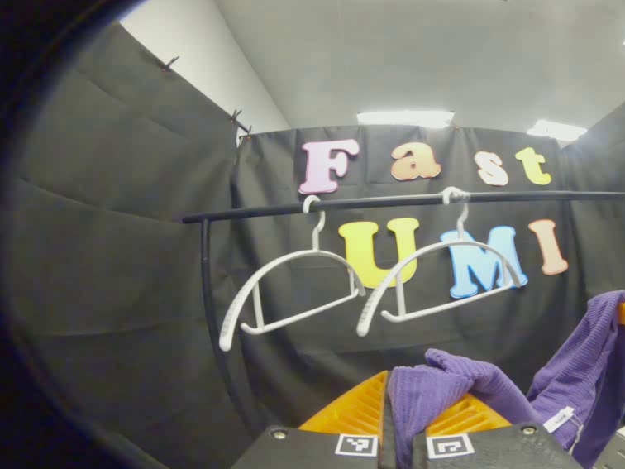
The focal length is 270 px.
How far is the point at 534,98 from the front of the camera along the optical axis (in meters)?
1.720

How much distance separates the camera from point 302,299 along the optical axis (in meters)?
1.088

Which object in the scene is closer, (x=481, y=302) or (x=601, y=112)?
(x=481, y=302)

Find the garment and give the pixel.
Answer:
[587,371]

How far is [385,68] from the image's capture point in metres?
1.898

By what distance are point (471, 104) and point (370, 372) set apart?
3.012m

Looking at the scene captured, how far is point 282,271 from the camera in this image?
115.2 centimetres

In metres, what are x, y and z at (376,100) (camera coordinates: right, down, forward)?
(0.579, -1.638, 2.455)

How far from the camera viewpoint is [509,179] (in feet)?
3.391

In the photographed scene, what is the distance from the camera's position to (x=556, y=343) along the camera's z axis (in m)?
0.697

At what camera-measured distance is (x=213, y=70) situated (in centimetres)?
133.9

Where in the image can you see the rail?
[405, 202]

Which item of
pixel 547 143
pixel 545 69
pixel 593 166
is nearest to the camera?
pixel 593 166

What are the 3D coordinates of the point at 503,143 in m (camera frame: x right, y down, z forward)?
(1.026, -0.605, 1.112)

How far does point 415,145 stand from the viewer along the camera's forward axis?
1.202 meters

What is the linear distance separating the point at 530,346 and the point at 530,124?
3.236 meters

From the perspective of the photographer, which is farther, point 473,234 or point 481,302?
point 473,234

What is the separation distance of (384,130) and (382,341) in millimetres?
1163

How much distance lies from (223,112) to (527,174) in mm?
1676
